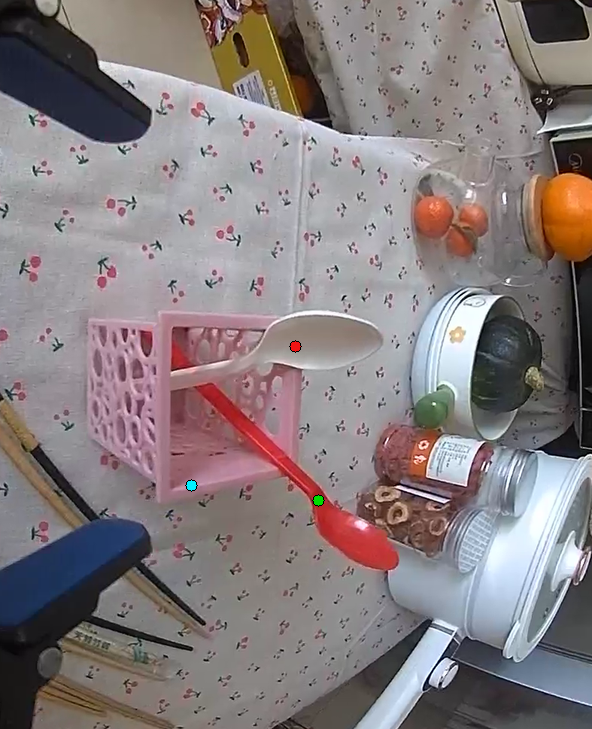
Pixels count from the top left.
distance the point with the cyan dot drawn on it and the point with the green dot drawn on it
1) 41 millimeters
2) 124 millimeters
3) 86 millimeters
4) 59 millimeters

4)

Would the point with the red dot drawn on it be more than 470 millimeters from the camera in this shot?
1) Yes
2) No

2)

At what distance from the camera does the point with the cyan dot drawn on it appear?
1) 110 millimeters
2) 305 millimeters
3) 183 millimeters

3)

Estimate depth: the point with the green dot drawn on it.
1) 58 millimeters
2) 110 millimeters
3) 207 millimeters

3)

